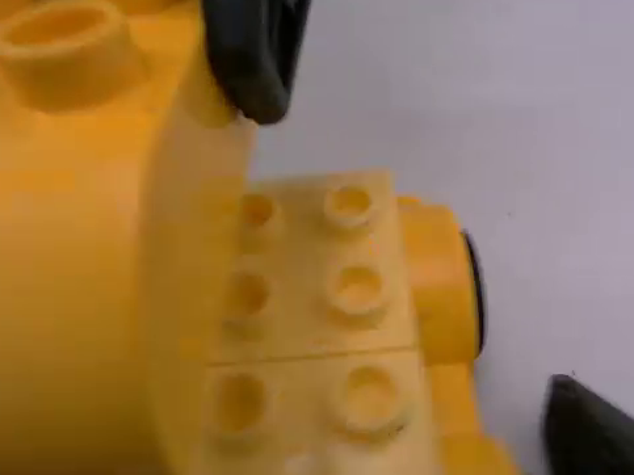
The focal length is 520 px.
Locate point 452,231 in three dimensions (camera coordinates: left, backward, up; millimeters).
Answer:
(-23, -88, 1)

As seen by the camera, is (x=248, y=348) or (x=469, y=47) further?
(x=469, y=47)

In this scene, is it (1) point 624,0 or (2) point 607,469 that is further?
(1) point 624,0

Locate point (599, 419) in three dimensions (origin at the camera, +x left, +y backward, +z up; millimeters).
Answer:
(-45, -80, -29)

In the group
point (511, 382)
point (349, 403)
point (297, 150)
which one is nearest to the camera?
point (349, 403)

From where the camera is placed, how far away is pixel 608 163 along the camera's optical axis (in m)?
0.143

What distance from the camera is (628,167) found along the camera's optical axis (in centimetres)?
14.1

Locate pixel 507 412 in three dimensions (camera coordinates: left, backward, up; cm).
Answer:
(-3.9, -10.3, -3.6)

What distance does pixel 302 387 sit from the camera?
0.065 meters

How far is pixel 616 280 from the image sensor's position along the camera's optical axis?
0.119 m

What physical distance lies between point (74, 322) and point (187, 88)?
0.067 ft

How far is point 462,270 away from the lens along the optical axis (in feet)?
0.277

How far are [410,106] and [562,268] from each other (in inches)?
2.98

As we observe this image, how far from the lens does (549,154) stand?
0.148 metres

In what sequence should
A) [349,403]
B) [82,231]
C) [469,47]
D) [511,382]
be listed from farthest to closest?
[469,47] > [511,382] > [349,403] > [82,231]

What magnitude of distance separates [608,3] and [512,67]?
64 mm

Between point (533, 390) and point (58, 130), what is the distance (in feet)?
0.332

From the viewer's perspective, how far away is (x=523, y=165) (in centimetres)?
14.6

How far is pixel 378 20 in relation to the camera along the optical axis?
0.686ft

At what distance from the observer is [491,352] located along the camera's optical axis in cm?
11.2

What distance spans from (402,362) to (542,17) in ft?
0.611

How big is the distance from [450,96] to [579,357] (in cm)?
9.8
